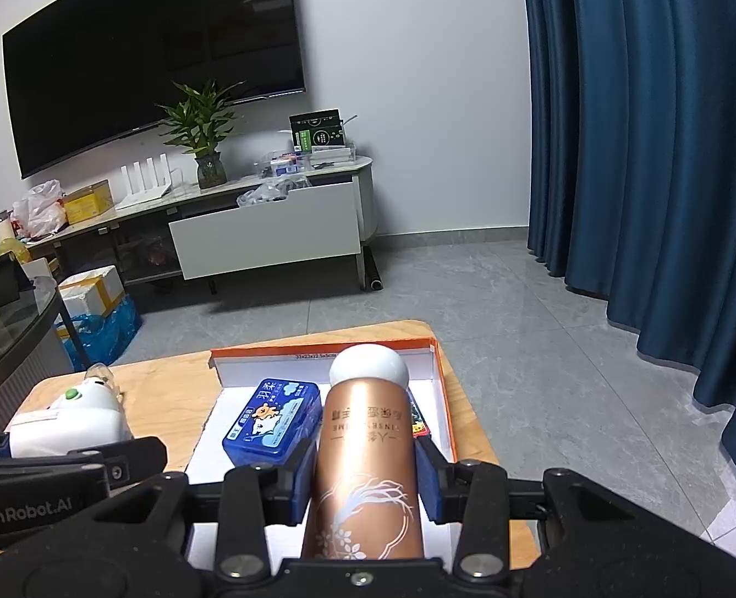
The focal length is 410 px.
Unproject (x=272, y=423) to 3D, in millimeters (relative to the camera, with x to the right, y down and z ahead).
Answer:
(-77, 99, 313)

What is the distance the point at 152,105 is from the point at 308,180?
797 mm

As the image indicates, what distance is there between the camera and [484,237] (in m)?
1.795

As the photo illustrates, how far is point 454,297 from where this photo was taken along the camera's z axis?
54.56 inches

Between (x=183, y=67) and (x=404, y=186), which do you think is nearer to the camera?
(x=183, y=67)

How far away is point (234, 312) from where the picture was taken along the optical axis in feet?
4.692

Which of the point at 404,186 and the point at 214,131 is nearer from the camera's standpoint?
the point at 214,131

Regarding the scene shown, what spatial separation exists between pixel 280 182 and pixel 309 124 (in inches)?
14.34

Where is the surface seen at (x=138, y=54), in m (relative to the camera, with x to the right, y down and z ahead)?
(-0.907, -1.028, 1.249)

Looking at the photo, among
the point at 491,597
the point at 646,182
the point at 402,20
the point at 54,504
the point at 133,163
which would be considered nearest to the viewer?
the point at 491,597

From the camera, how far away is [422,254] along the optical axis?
1745 mm

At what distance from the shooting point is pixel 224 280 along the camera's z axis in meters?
1.677

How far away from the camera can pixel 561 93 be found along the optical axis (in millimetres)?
1175

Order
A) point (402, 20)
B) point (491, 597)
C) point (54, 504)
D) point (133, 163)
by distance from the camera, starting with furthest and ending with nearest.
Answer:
point (133, 163), point (402, 20), point (54, 504), point (491, 597)

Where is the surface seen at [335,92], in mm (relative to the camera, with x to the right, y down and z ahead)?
(-124, -825, 1476)

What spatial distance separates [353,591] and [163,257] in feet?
5.230

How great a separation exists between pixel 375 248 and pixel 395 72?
778 mm

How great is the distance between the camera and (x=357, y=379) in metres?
0.143

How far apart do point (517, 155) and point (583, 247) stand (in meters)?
0.565

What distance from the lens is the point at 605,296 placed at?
1.310 metres

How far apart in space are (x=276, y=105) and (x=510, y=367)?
129.3 centimetres

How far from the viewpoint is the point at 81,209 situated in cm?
136.5

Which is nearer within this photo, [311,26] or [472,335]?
[472,335]
